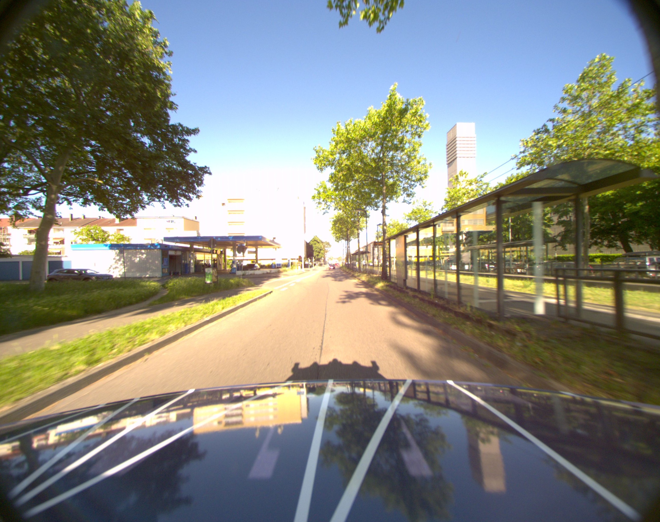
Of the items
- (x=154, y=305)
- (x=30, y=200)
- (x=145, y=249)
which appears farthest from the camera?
(x=145, y=249)

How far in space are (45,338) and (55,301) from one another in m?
3.81

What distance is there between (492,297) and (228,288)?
506 inches

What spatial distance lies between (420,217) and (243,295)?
33.4 meters

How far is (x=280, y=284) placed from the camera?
60.6 feet

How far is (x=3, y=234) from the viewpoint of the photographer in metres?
60.6

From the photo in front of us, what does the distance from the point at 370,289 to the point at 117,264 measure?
31638 millimetres

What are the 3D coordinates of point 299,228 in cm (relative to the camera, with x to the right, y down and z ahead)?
(-866, -959, 6318)

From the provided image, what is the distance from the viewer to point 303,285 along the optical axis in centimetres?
1722

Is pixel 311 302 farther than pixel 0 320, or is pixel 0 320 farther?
pixel 311 302

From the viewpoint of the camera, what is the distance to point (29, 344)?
15.4 ft

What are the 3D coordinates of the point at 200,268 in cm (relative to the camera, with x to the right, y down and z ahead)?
(-2060, 79, 3640)

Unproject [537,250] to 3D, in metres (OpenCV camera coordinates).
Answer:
(3.75, -0.24, 4.21)

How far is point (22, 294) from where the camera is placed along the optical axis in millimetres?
9747

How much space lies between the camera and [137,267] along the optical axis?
28155 millimetres

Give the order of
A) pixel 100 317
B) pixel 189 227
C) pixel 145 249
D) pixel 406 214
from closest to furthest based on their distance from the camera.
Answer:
pixel 100 317
pixel 145 249
pixel 406 214
pixel 189 227

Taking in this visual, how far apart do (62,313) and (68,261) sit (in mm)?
32477

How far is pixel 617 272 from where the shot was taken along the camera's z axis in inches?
474

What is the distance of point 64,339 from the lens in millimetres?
5037

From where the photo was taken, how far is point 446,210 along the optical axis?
101 ft

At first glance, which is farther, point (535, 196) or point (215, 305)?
point (215, 305)

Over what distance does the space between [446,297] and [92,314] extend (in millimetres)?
10490

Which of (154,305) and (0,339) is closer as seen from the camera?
(0,339)
